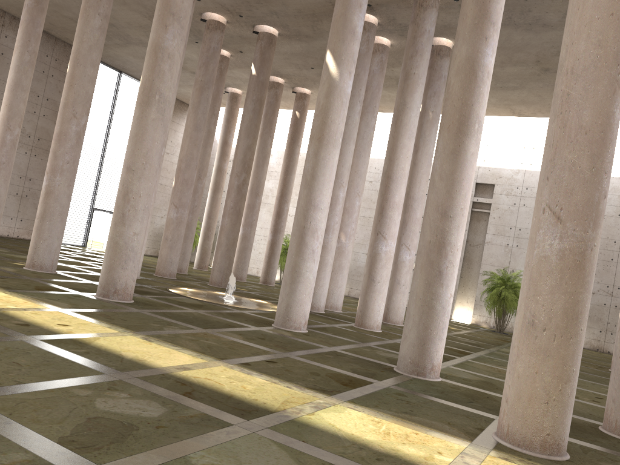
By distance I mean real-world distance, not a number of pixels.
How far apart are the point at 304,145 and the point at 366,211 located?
6151 mm

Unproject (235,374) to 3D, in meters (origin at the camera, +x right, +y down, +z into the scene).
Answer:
(-1.02, 1.94, 7.34)

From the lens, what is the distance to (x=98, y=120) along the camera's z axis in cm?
3079

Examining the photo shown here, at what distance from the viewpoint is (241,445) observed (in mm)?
4755

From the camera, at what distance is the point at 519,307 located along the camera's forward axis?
665cm

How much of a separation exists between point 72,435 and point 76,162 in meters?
12.6

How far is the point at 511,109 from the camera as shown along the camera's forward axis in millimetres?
25581

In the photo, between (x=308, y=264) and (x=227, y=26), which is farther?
(x=227, y=26)

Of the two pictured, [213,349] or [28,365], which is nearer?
[28,365]

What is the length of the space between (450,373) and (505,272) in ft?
58.4

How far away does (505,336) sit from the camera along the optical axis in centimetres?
2364

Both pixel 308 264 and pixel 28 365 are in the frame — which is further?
pixel 308 264

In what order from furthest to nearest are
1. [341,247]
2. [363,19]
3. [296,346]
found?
[341,247]
[363,19]
[296,346]

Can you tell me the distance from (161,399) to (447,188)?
251 inches

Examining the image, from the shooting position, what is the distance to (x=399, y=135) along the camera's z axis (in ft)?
52.9

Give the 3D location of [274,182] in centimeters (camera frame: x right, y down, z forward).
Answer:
(-228, -322, 3459)

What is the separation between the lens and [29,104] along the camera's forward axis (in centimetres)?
2686

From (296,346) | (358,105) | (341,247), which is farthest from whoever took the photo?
(341,247)

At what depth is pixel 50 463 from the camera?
375 centimetres

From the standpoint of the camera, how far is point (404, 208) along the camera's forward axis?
1942 cm

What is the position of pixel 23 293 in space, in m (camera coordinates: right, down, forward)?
(-5.69, 1.22, 10.68)

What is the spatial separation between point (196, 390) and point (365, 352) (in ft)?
19.4

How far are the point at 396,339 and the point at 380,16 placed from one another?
11161mm
